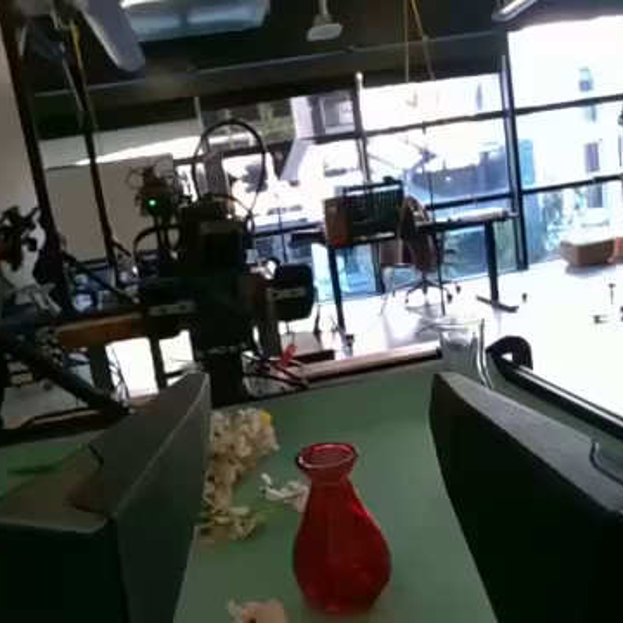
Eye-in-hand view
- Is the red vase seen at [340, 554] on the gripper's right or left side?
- right
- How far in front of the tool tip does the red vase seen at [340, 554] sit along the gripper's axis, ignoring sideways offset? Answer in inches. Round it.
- 8 inches
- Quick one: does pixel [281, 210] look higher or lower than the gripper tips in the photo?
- higher
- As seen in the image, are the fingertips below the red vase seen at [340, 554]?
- no
